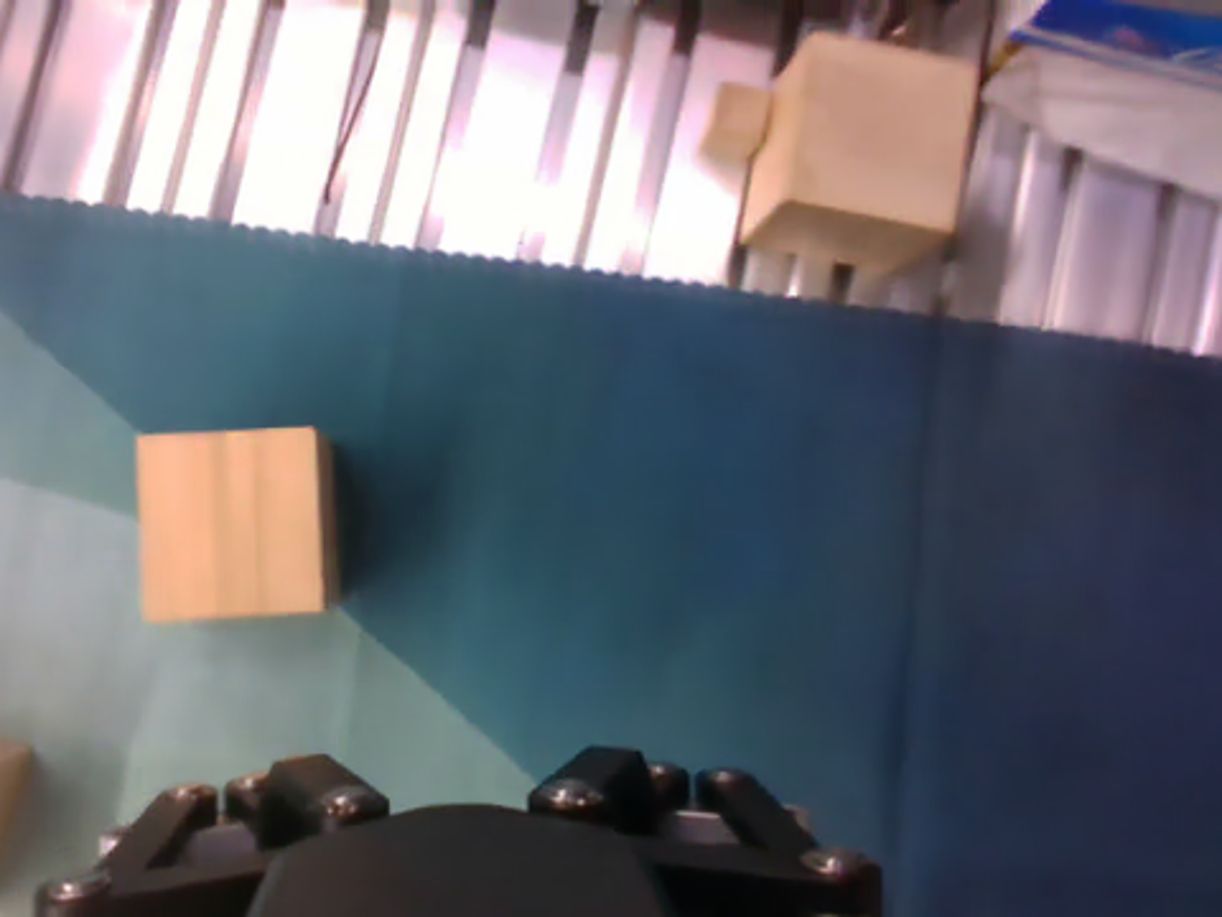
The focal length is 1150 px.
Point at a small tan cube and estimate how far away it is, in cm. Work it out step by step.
Position in the image: (859, 164)
Edge pixels: (766, 134), (961, 173)
Size in pixels = sqrt((961 - 766)^2 + (173 - 134)^2) = 199 px
True size: about 6.8 cm
Distance from the camera = focal length * true size / size in pixels = 1150 * 6.8 / 199 = 39.3 cm
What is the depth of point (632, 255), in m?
0.446
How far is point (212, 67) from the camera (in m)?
0.448
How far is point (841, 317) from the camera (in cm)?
44.5
